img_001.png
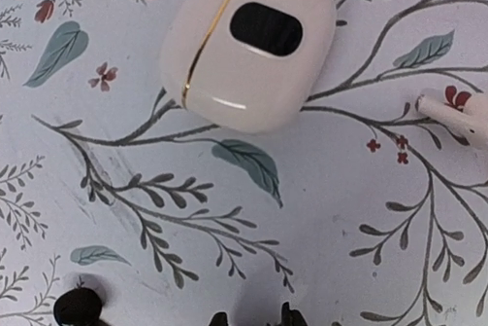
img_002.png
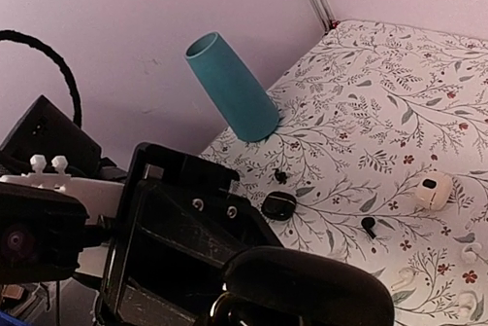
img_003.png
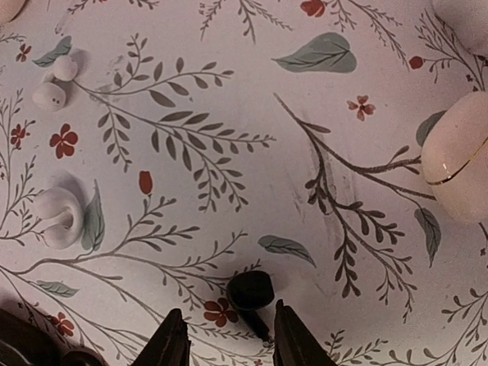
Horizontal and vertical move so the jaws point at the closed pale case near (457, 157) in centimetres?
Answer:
Translate 8.1cm to the right and 6.1cm up.
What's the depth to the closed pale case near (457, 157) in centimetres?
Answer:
Close to 7.6cm.
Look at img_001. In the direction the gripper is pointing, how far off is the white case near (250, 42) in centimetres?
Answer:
2.3cm forward.
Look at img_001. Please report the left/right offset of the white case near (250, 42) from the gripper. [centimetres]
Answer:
0.2cm to the left to line up with the white case near (250, 42).
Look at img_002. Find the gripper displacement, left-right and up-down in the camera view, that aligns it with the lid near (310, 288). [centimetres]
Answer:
Go 1.4cm to the right and 2.1cm up.
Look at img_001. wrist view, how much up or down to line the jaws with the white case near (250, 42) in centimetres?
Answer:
Estimate: 7.8cm up.
